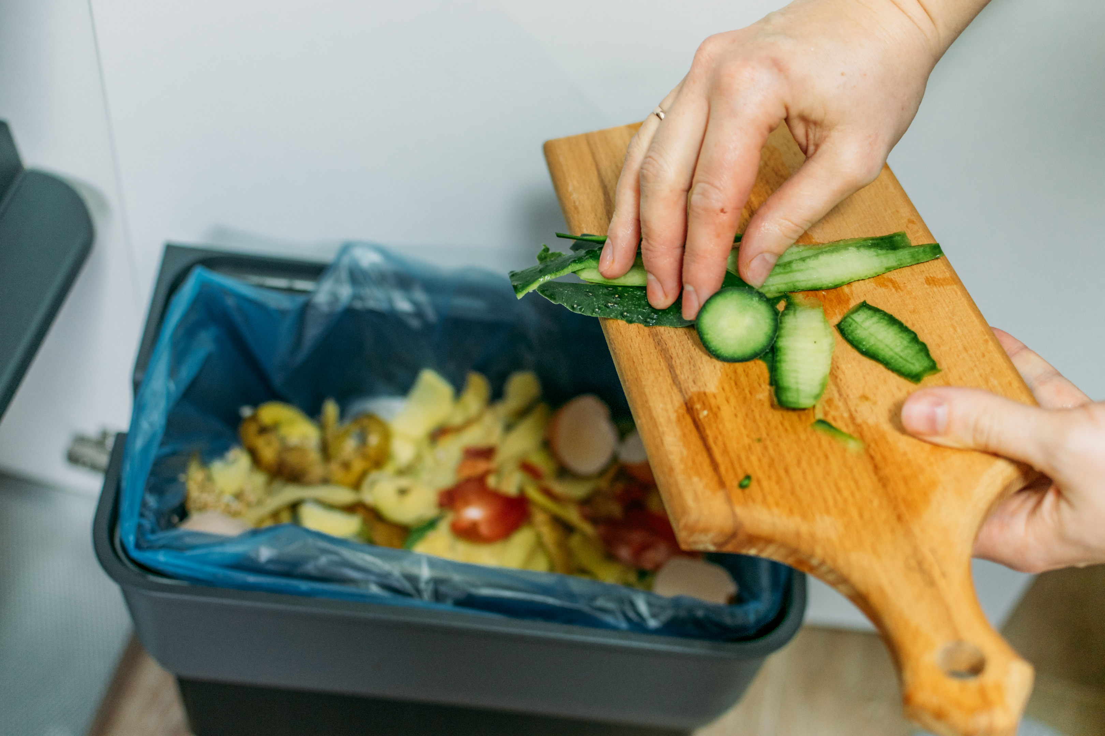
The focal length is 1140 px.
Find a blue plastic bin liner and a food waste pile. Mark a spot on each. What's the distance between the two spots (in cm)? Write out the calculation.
Blue plastic bin liner: pixel (357, 365), depth ≈ 67.0 cm
Food waste pile: pixel (459, 484), depth ≈ 64.5 cm
Difference across the image ≈ 9.1 cm
Depth difference = 67.0 - 64.5 = 2.5 cm
Total distance = √(difference across the image² + depth difference²) = √(9.1² + 2.5²) = 9.4 cm
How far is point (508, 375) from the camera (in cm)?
68.0
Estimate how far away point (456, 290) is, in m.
0.643
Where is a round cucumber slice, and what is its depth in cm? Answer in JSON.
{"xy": [737, 324], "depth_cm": 46.6}
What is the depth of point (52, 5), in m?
0.562
